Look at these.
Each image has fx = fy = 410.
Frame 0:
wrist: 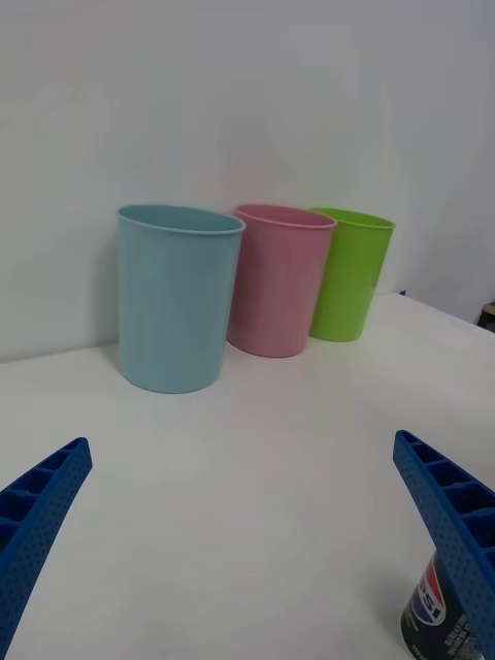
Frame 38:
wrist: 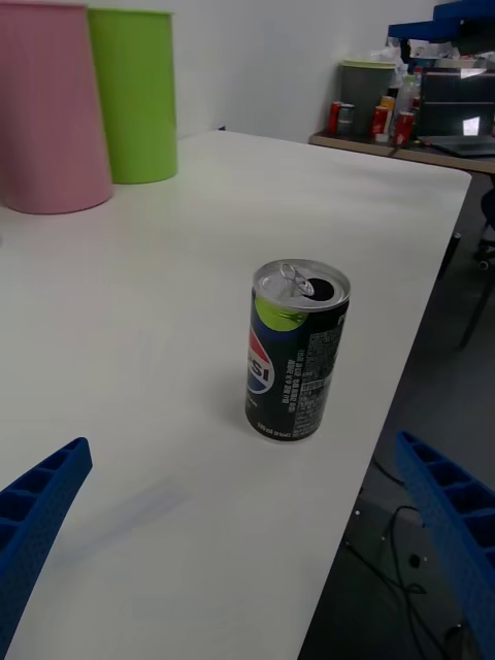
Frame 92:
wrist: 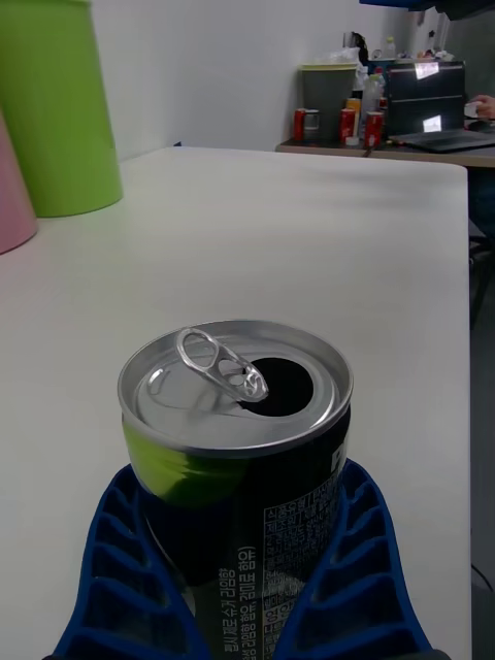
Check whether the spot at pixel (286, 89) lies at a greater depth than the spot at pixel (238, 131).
yes

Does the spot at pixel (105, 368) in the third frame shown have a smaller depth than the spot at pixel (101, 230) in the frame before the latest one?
yes

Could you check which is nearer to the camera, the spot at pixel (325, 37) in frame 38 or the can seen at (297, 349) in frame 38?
the can seen at (297, 349) in frame 38

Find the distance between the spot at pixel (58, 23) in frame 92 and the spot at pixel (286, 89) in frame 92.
approximately 111 centimetres

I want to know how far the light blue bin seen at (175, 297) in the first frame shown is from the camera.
approximately 49 centimetres

